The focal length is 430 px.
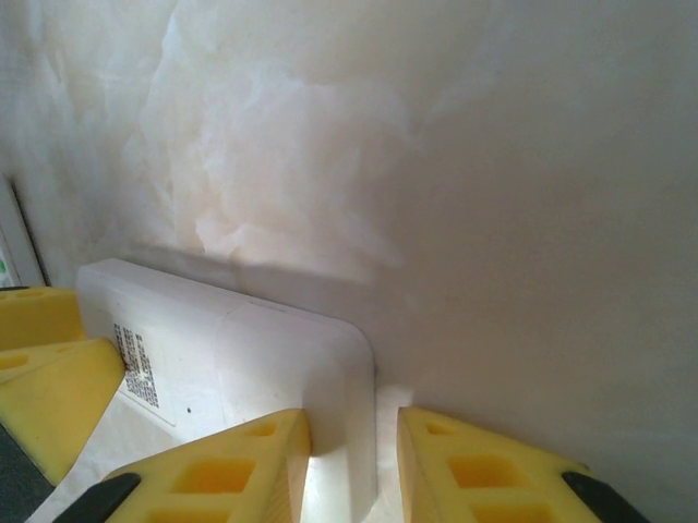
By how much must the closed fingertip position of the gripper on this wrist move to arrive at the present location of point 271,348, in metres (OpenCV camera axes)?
(-0.018, -0.017, 0.003)

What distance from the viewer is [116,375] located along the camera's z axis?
13.9cm

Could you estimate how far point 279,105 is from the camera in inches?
3.79

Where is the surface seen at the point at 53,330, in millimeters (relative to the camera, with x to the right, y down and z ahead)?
(-123, 27, 176)

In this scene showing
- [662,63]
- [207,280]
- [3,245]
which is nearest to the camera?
[662,63]

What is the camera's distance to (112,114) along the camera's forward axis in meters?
0.146

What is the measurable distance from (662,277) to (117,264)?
0.160m

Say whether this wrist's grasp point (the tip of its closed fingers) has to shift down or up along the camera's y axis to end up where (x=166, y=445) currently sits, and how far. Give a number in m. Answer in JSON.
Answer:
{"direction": "down", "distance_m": 0.044}

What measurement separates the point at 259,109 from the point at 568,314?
79 millimetres

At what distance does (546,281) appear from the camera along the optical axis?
69 millimetres

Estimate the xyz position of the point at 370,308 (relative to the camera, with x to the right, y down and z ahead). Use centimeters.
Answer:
(0.5, 0.9, 9.4)

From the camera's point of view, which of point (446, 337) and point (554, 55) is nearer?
point (554, 55)

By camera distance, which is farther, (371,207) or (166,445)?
(166,445)

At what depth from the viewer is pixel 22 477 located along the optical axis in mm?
110

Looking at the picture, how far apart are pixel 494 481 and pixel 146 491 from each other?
0.054 meters

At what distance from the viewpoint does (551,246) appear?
0.221 ft

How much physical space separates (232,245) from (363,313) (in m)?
0.046

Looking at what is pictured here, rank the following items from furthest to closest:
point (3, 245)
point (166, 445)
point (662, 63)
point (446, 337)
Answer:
point (3, 245), point (166, 445), point (446, 337), point (662, 63)

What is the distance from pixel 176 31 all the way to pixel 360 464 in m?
0.120

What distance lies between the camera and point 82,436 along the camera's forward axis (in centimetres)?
12.4

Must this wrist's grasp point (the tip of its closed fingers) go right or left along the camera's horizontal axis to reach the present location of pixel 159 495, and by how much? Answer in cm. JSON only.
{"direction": "left", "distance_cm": 2.7}

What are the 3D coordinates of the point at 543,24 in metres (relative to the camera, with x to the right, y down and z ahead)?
(0.028, -0.034, 0.061)

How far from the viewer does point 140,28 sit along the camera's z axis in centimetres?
12.3

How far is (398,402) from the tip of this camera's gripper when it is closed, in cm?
1.2

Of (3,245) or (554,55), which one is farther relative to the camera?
(3,245)

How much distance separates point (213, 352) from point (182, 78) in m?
0.074

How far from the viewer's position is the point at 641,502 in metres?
0.068
